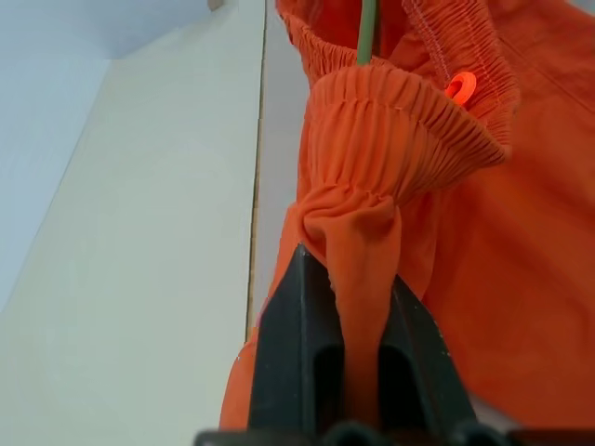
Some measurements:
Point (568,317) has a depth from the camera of 0.18 m.
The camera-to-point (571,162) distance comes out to 0.21 m.
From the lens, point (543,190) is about 0.21 m away.
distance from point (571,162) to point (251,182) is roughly 0.29 m
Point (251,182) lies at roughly 0.41 m from the camera.
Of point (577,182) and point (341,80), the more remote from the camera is point (577,182).
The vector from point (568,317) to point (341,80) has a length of 0.19 m.
